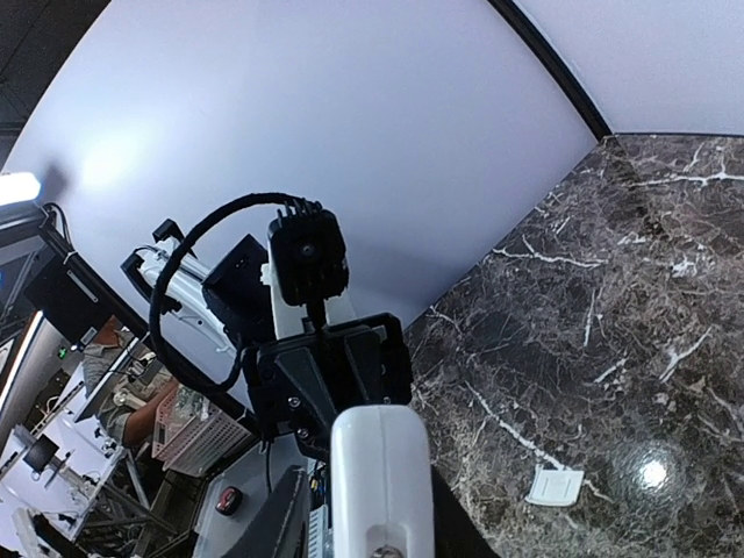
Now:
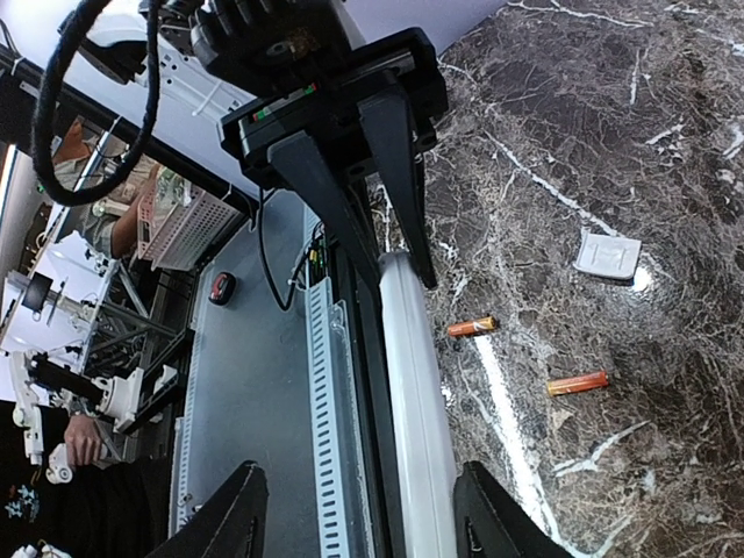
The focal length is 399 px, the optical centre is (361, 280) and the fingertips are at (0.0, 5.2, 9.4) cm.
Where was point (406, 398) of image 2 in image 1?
out of view
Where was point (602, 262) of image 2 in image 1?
[551, 493]
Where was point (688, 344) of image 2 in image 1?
[622, 553]
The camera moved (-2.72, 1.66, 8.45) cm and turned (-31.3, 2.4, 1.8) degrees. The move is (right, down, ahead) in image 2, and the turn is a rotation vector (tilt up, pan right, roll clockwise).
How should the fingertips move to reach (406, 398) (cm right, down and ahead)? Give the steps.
Match in image 1: out of view, so can't triangulate
Depth ≈ 11.8 cm
Right of the camera = (x - centre x) · depth / focal length = (406 - 361) · 11.8 / 399 = 1.3 cm
Down from the camera = (y - centre y) · depth / focal length = (398 - 280) · 11.8 / 399 = 3.5 cm
From the fingertips = (right, down, depth) - fingertips = (1.3, 3.5, 11.8) - (0.0, 5.2, 9.4) = (1.3, -1.7, 2.4) cm
If I closed now, would that point be between the fingertips? no
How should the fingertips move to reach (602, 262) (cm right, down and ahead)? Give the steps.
Match in image 1: (551, 493)
Lens distortion: significant, but it mostly cancels in the depth
Without the rotation = (551, 493) rotated by (31.3, -2.4, -1.8) degrees = (513, 251)
Parallax in x = 513 - 602 = -89 px
Pixels from centre = 513 - 361 = 152 px
Depth = (focal length · move right - pixels from centre · move ahead) / parallax = (399 · (-2.72) - 152 · 8.45) / (-89) = (-1085.28 - 1284.4) / (-89) = -2369.68 / (-89) = 26.6 cm
Right of the camera ≈ 18.4 cm
Down from the camera ≈ -1.4 cm
From the fingertips = (right, down, depth) - fingertips = (18.4, -1.4, 26.6) - (0.0, 5.2, 9.4) = (18.4, -6.6, 17.2) cm
If I closed now, would that point be between the fingertips? no
